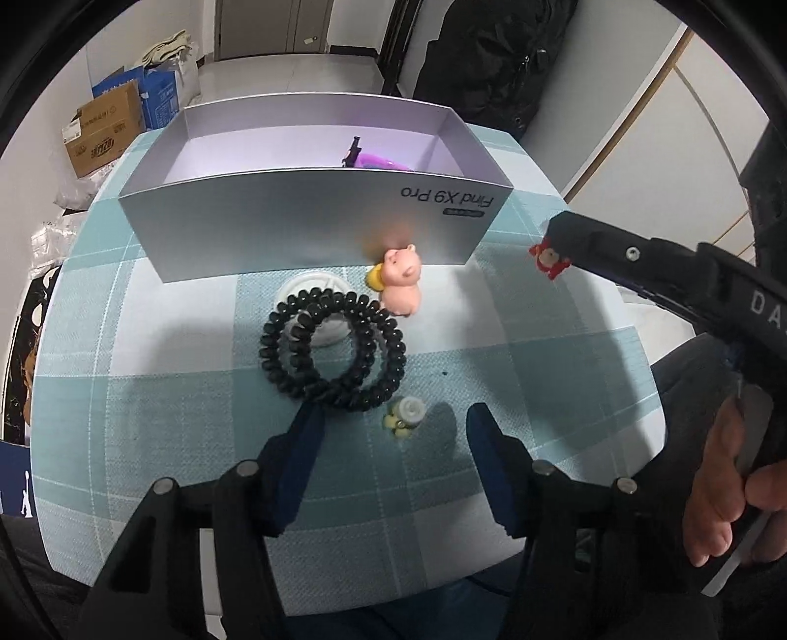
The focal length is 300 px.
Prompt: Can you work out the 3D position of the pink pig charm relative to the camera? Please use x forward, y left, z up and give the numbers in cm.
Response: (14.2, -0.3, 2.9)

